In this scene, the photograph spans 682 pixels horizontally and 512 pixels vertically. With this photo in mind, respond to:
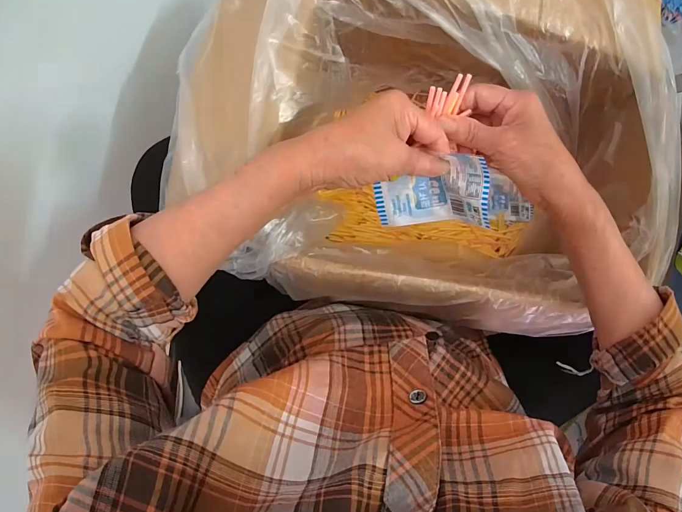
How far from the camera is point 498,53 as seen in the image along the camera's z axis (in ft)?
0.979

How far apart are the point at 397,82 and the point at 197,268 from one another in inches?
13.96

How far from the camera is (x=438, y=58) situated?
0.421 metres

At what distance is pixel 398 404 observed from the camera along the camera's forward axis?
0.811 feet

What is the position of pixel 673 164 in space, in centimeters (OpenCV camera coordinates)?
(31.9, -8.0, 25.1)

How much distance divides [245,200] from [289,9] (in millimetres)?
168

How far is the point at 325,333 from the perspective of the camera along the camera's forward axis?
337 millimetres

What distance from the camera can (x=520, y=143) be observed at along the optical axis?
0.246m

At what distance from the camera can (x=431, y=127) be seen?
26.7cm

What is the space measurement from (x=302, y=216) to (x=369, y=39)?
0.202 m

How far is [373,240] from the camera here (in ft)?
1.703

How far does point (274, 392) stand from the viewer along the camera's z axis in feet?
0.716

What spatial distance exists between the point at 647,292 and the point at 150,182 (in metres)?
0.495

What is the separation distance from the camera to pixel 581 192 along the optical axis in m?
0.233

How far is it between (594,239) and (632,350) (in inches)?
3.80

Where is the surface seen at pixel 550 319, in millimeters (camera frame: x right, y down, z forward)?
(194, 64, 313)

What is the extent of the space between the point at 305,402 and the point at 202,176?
0.205 meters

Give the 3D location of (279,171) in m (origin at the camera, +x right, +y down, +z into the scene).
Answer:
(-0.041, -0.056, 0.245)
